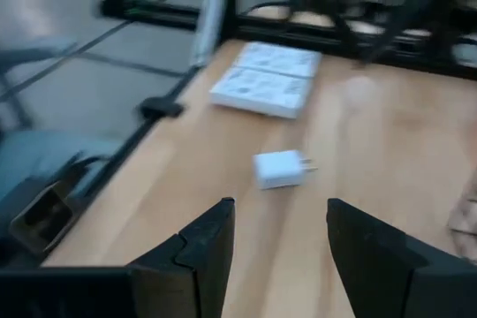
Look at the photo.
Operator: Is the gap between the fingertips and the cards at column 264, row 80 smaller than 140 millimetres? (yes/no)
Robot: no
